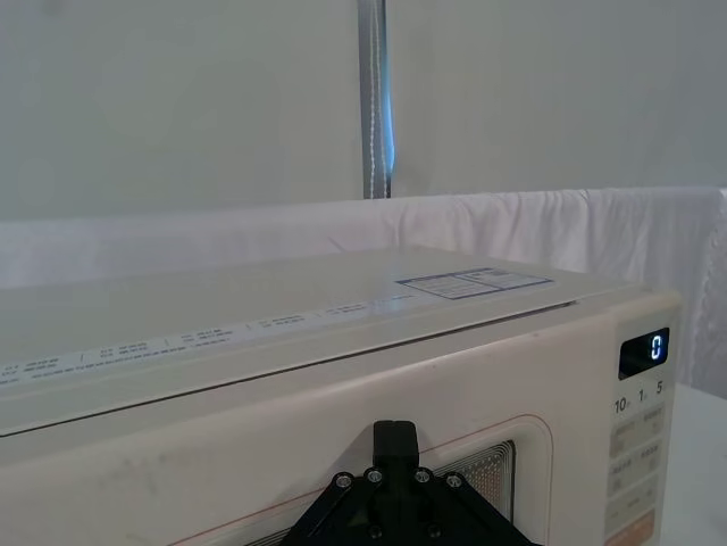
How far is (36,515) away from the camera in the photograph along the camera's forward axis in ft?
0.447

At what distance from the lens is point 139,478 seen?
14.6 centimetres

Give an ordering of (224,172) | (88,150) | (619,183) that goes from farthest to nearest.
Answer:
(619,183) > (224,172) > (88,150)

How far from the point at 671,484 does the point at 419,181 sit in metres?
0.584

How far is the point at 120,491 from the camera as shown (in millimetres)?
144

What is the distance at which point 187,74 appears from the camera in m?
0.654

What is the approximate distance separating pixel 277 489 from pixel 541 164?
94.6cm

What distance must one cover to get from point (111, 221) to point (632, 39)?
1.124 meters

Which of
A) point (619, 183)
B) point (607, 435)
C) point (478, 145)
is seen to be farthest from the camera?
point (619, 183)

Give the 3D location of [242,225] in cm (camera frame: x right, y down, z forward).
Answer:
(-13.1, -5.2, 47.7)

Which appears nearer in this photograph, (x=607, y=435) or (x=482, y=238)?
(x=607, y=435)

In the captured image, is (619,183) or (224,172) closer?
(224,172)

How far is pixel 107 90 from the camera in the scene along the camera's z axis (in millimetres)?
614

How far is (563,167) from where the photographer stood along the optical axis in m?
0.988

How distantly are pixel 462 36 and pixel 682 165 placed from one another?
743 millimetres

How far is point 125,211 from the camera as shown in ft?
2.132

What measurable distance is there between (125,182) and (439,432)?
62.4cm

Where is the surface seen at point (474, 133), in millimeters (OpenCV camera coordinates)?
(210, -274, 874)

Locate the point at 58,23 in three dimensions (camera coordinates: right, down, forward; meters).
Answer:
(-0.398, -0.324, 0.576)

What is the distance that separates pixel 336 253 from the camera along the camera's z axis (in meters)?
0.528

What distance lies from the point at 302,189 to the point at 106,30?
0.344 m

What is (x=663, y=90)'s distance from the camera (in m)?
1.077

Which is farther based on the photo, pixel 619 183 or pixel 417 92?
pixel 619 183
